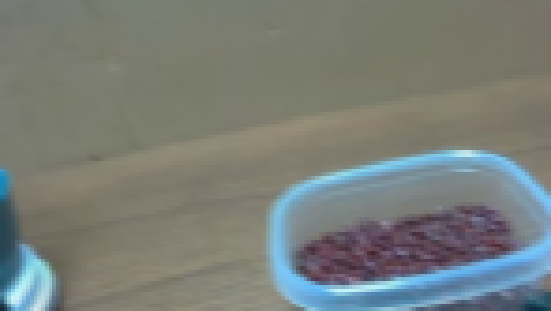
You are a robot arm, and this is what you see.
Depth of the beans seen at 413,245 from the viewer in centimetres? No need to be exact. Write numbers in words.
Thirty-two centimetres
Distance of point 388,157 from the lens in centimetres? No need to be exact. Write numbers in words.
Fifty centimetres
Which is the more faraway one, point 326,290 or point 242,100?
Point 242,100
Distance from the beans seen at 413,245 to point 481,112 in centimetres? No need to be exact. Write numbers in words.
Twenty-nine centimetres
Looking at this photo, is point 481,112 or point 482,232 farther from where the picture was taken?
Point 481,112
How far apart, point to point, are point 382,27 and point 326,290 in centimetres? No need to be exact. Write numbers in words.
Forty centimetres
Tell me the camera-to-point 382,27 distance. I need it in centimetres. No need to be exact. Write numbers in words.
Fifty-eight centimetres
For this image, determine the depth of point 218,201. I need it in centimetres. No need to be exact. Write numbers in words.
Forty-nine centimetres
